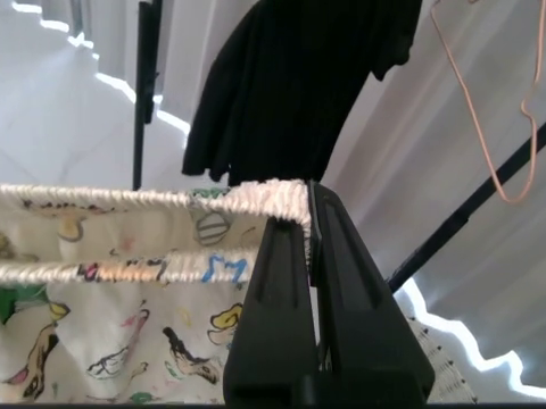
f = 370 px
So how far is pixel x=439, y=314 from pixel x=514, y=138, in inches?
Best guess: 28.1in.
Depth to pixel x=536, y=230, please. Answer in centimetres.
Its depth is about 107.0cm.
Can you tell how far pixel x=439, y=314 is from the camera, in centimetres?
Around 138.6cm.
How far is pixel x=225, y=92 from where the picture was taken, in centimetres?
Depth: 55.6cm.
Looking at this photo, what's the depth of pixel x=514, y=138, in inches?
It's about 38.8in away.
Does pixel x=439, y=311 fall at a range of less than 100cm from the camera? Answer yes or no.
no
